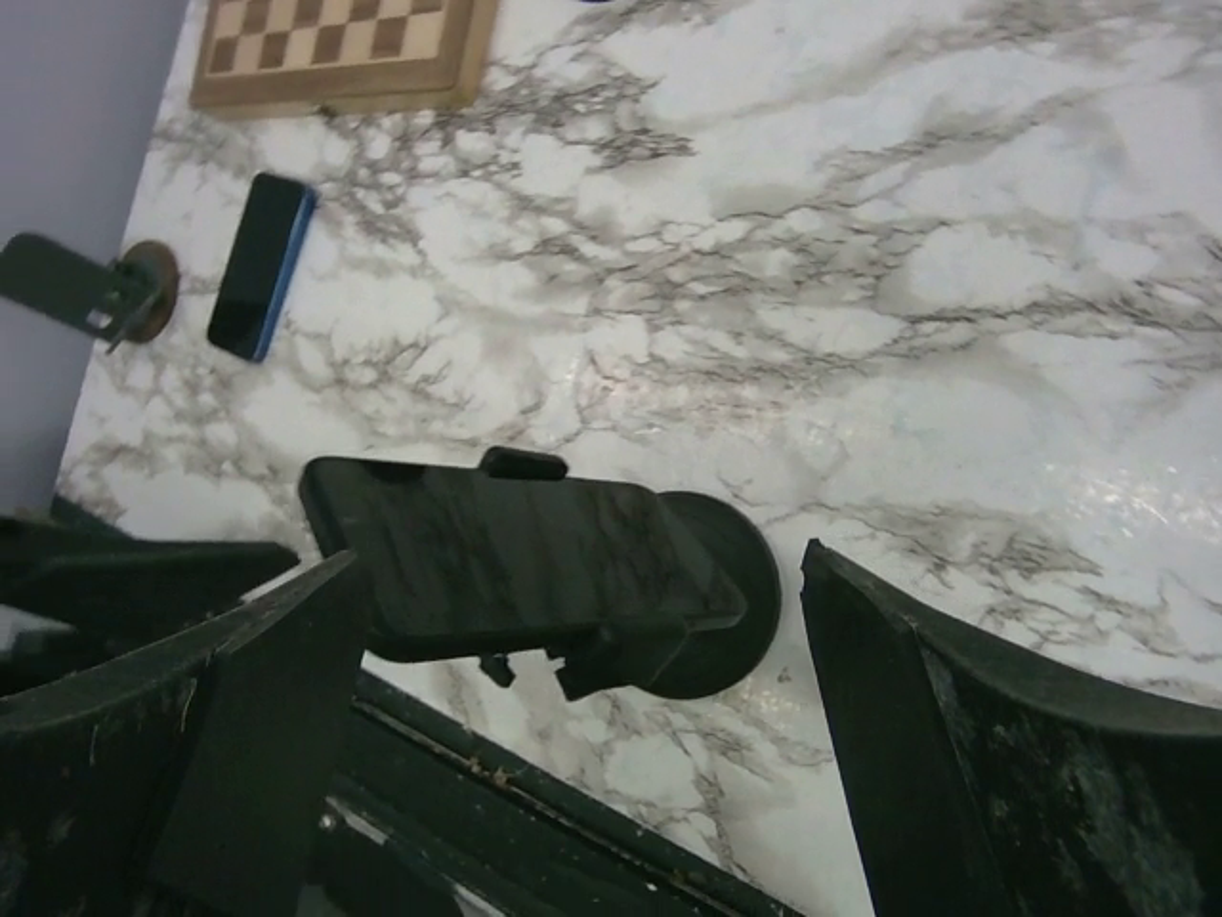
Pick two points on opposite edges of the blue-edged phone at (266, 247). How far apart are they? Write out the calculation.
Real size ≈ 14.3 cm
Opposite edges: (232, 353), (288, 180)
Apparent size = √((288 - 232)² + (353 - 180)²) = 182 px
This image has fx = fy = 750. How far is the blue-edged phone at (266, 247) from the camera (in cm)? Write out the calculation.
Depth = focal length · real size / apparent size = 750 · 14.3 / 182 = 58.9 cm
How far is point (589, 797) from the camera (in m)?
0.433
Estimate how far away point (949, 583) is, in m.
0.359
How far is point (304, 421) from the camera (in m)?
0.561
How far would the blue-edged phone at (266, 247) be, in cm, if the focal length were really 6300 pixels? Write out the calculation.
Depth = focal length · real size / apparent size = 6300 · 14.3 / 182 = 495.0 cm
